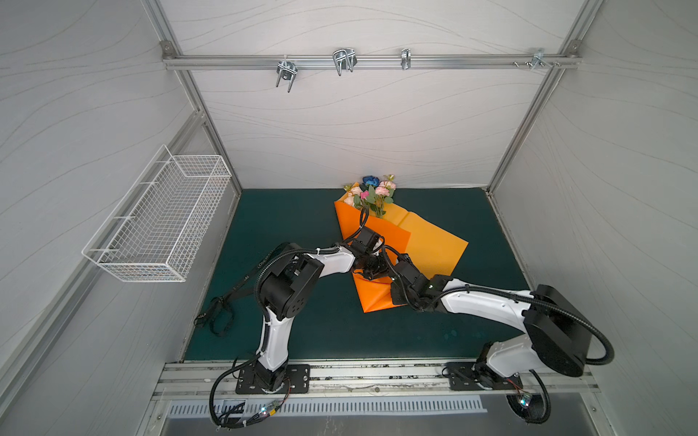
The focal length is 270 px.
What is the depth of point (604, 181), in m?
0.72
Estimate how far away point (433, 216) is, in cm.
115.3
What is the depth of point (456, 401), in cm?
72.4
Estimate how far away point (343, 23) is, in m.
0.77
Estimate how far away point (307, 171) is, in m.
1.19
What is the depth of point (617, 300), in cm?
51.5
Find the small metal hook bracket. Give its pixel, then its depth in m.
(405, 62), 0.798 m
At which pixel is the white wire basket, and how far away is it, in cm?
(156, 232), 69.6 cm
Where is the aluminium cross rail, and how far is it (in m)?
(179, 61), 0.802 m
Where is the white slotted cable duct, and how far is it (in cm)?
(307, 406), 71.3 cm
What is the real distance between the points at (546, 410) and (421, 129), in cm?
94.8
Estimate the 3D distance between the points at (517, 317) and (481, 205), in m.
0.83
